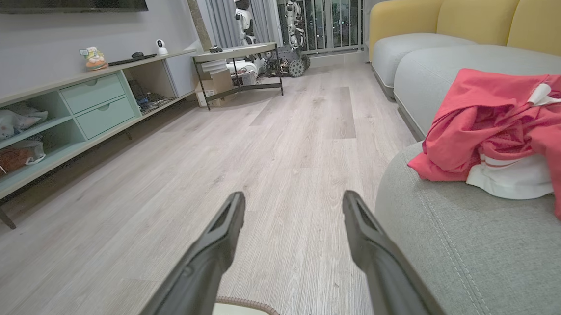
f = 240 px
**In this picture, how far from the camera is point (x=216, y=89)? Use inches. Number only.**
93.7

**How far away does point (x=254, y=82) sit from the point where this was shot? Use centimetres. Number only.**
312.1

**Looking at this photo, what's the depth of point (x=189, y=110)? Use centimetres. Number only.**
248.0

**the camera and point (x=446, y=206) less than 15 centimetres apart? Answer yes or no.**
No

